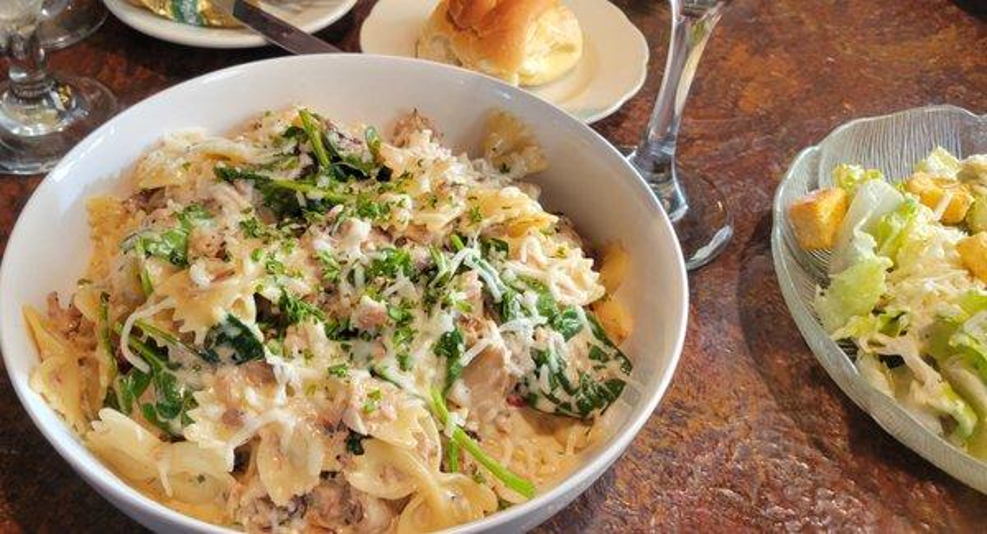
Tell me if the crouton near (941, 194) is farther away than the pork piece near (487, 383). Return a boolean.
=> true
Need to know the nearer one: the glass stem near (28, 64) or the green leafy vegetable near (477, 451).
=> green leafy vegetable
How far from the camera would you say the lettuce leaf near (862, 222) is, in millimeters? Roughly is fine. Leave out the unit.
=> 595
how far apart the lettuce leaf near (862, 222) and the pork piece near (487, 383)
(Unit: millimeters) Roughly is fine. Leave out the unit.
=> 193
